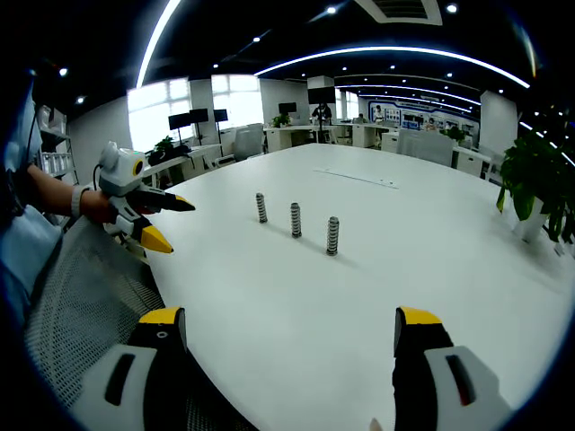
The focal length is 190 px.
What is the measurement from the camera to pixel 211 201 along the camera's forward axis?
49.0 centimetres

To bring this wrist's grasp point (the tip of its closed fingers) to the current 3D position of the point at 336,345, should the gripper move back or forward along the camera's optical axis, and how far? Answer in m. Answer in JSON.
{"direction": "forward", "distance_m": 0.028}

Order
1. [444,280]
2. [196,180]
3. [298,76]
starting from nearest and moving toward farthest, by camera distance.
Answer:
[444,280], [196,180], [298,76]

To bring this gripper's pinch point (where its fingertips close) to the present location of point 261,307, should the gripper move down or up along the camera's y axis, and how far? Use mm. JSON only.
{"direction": "down", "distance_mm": 39}

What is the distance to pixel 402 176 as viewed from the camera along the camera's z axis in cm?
57.1

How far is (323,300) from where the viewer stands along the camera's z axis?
206 millimetres

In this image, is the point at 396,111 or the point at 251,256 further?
the point at 396,111

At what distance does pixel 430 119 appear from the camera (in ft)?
15.62

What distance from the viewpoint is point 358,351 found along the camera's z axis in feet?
0.47

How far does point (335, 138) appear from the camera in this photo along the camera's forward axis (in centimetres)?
425.4

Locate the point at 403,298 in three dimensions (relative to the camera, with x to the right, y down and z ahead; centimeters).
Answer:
(13.8, 9.5, 18.8)

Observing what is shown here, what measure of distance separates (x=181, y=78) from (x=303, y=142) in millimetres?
3677

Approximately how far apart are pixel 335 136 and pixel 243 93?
2.96 metres

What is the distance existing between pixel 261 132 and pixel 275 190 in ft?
7.35

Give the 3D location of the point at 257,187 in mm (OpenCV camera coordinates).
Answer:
(-100, -100, 550)

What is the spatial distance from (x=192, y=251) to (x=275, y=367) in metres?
0.24

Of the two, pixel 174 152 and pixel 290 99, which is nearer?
pixel 174 152

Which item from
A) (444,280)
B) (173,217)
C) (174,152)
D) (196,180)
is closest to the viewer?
(444,280)

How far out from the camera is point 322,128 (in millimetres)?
3640

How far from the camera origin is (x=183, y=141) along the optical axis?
3.86 metres

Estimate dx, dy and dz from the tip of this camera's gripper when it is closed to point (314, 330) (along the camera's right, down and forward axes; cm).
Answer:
(2.0, 5.3, 4.6)

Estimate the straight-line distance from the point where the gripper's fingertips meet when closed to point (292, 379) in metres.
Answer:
0.08

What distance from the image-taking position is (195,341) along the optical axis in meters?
0.16

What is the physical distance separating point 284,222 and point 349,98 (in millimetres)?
7676

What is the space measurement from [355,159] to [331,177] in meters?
0.30

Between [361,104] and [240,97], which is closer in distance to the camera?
[240,97]

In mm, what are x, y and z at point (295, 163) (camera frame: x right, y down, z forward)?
(17, -238, 764)
